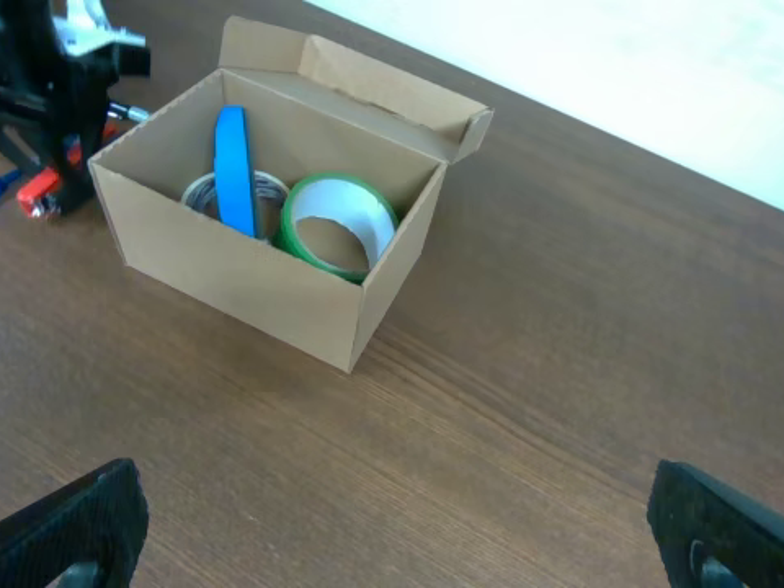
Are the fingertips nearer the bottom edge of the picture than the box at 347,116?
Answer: yes
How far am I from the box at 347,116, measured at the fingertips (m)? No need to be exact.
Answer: 0.35 m
